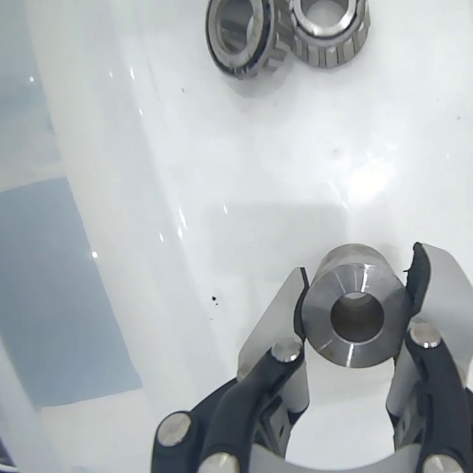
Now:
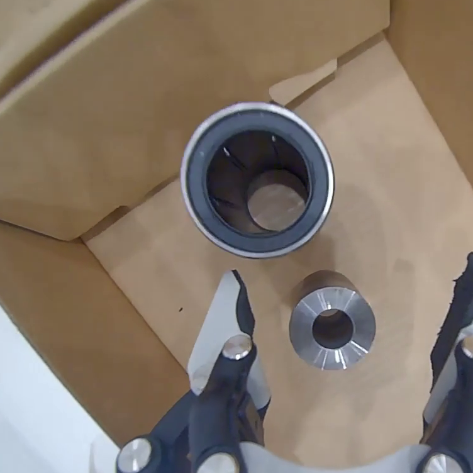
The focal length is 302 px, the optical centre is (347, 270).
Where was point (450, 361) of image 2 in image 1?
on the gripper
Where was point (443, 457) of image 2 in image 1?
on the gripper
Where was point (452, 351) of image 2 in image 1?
on the gripper
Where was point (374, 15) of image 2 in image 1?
out of view
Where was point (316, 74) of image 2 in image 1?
out of view
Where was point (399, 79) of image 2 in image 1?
out of view
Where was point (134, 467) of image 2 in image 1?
on the gripper
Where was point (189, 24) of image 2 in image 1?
out of view
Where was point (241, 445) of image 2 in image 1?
on the gripper
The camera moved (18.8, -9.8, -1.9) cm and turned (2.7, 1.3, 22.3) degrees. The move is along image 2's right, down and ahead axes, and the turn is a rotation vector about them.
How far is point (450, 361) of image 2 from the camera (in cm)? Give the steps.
In image 1: it moves with the camera, so can't triangulate
Depth: about 8.2 cm
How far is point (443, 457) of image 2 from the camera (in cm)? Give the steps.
In image 1: it moves with the camera, so can't triangulate
Depth: about 5.7 cm
